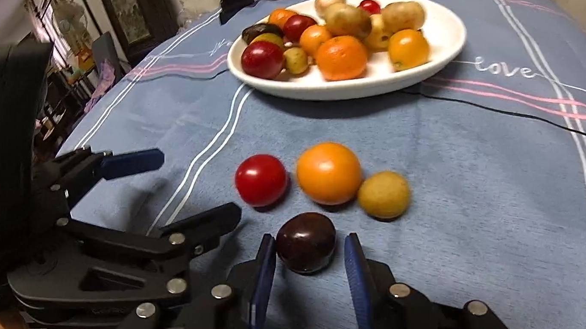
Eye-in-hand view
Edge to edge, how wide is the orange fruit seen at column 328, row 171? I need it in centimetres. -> About 3.4 centimetres.
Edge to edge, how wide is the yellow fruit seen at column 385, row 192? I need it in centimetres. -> About 2.8 centimetres.
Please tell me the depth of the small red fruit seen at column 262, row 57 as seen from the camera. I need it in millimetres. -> Estimated at 205 millimetres.
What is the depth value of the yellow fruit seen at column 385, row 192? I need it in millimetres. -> Roughly 128 millimetres.
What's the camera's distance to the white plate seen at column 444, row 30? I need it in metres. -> 0.223 metres from the camera.
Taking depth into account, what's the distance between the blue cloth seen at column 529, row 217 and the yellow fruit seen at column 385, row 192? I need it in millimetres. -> The distance is about 93 millimetres.
